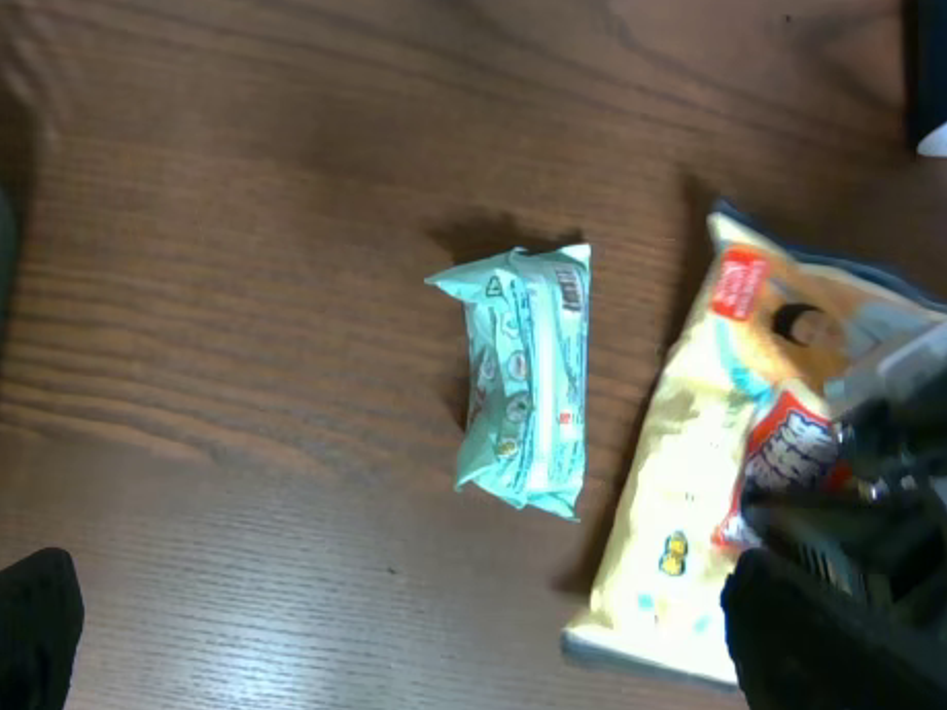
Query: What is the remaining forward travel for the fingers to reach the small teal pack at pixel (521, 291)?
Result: around 193 mm
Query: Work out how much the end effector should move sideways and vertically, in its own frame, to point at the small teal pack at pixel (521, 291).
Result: 53 mm right / 28 mm down
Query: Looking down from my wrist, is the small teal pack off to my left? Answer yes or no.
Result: no
